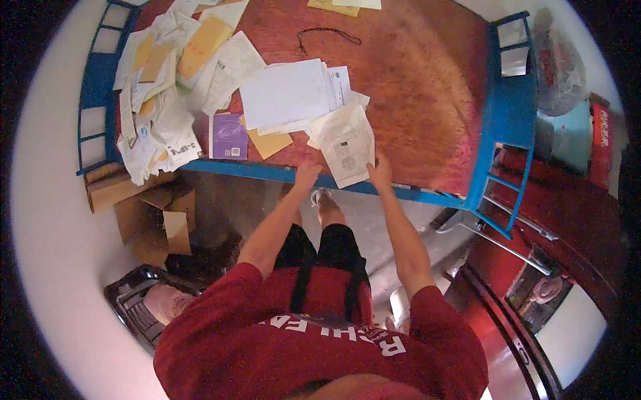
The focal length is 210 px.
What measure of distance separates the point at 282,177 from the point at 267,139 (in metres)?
0.15

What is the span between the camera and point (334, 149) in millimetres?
689

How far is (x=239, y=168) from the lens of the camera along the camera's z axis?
2.360 feet

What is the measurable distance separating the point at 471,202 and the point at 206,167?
111.2 cm

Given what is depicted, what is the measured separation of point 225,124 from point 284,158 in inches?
9.99

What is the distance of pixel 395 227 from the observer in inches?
18.01

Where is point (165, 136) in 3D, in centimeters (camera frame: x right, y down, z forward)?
(-59.6, -22.9, 59.2)

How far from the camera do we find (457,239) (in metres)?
1.13

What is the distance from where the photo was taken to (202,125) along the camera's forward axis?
2.076ft

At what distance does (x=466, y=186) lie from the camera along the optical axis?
689 mm

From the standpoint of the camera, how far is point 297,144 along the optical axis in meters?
0.68

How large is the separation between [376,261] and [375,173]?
2.559ft

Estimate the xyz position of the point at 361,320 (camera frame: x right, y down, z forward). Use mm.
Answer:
(96, 300, 420)

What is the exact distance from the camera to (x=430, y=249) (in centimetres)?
131.6

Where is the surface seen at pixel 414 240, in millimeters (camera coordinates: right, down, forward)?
(203, 97, 406)

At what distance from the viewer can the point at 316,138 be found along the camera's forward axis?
0.67m

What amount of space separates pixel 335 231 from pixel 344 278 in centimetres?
18.3

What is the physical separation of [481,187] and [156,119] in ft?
4.39
